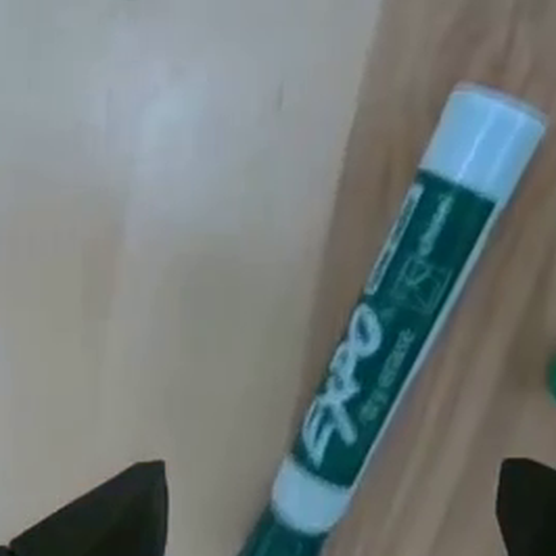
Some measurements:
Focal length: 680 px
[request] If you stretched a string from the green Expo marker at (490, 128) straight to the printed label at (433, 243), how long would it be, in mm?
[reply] Looks like 22 mm.
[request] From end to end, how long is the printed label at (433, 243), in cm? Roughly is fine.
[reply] I'd say 6 cm.
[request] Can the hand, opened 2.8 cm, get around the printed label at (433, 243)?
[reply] yes
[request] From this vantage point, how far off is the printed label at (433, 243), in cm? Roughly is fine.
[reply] The depth is 12 cm.
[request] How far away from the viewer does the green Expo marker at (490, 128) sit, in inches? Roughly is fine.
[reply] The camera is 5 in from the green Expo marker at (490, 128).
